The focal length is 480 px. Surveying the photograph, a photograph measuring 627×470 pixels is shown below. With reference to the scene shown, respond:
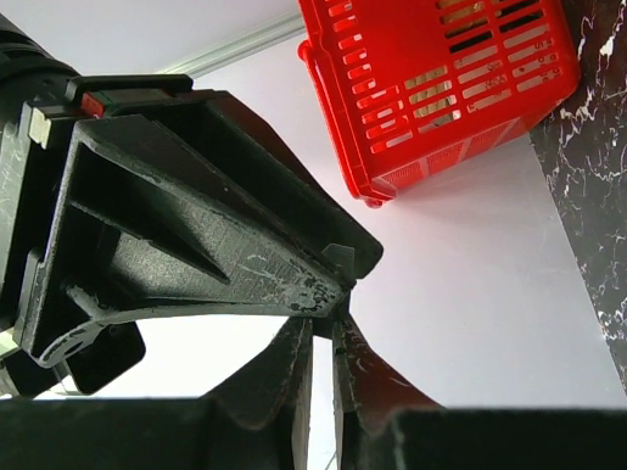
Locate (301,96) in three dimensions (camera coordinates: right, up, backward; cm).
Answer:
(-2.1, 24.4, -85.5)

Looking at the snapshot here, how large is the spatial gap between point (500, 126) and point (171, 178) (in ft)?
1.42

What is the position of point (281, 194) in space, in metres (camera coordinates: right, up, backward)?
(-0.010, 0.013, -0.157)

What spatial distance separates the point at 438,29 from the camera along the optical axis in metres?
0.46

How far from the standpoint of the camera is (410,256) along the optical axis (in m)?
0.73

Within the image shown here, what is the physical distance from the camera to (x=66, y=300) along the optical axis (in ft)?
0.53

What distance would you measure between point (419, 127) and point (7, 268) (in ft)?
1.28

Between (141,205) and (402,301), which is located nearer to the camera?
(141,205)

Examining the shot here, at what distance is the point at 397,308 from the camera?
71.7 centimetres

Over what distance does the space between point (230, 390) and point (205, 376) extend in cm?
75.3

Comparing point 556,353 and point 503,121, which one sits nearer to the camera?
point 503,121

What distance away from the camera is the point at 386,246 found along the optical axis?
0.75m

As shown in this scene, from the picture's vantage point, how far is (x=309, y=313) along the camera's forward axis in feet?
0.42

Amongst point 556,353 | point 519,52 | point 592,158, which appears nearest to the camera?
point 519,52

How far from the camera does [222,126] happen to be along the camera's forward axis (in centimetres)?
16.2

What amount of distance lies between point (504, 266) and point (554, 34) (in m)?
0.34

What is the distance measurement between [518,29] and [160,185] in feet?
1.45

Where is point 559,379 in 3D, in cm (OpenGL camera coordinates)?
(34.0, -19.9, -63.1)

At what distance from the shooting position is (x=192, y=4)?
814mm

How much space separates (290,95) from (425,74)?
0.43 m

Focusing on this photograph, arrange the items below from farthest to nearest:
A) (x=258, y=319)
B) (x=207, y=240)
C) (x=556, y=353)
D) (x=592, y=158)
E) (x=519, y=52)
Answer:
(x=258, y=319) → (x=556, y=353) → (x=592, y=158) → (x=519, y=52) → (x=207, y=240)

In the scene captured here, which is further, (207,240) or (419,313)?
(419,313)

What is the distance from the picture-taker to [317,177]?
2.646 feet
